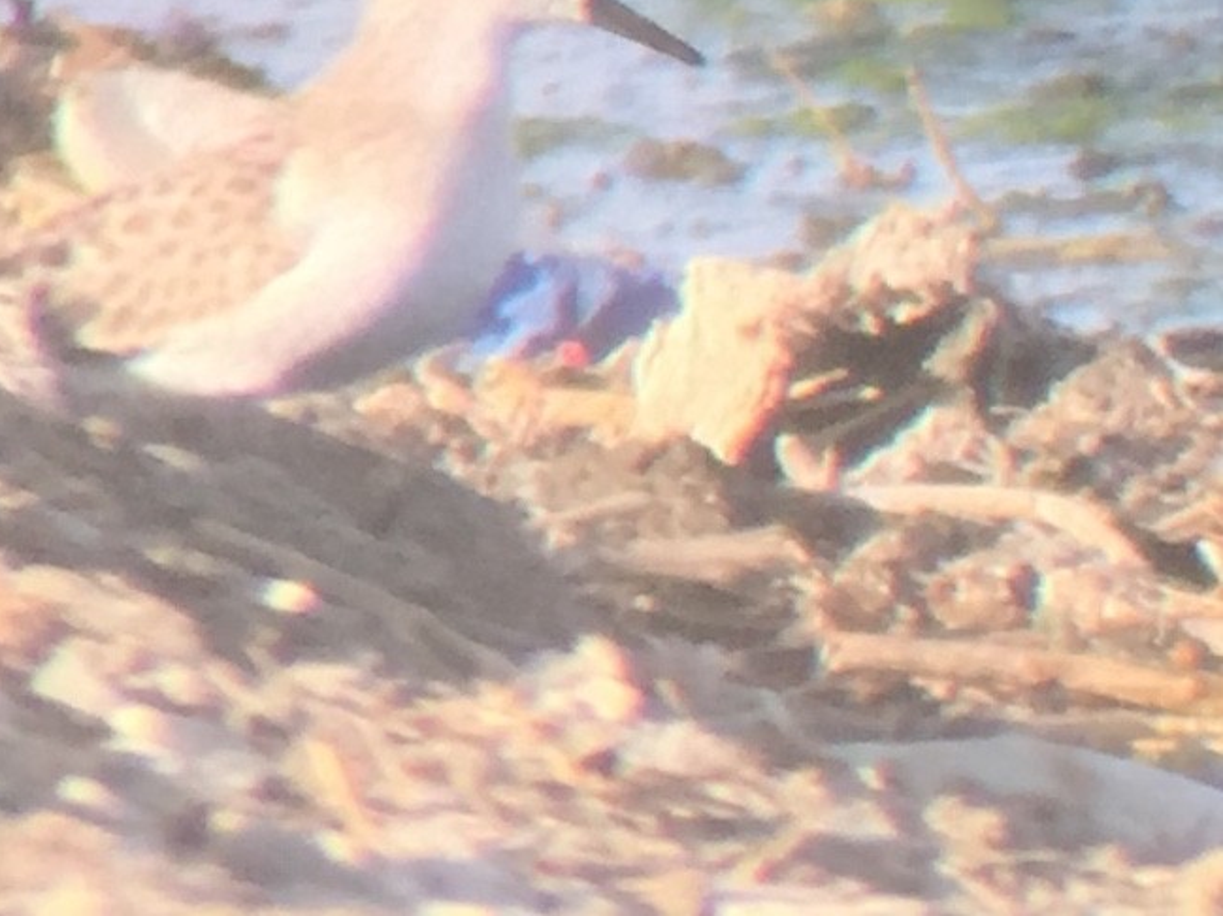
Let me check the distance from the blue plastic debris at (570, 306) to the brown speckled bird at (323, 172). Measure in centimetres. Round it. Format: JSON
=> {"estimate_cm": 6}
From the camera, how far is the brown speckled bird at (323, 172)? Measure in centimetres. Round it. Format: JSON
=> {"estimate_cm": 66}
What's the range from the camera to the blue plastic debris at (570, 306)? Measure in centimetres. Round it. Format: JSON
=> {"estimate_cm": 65}
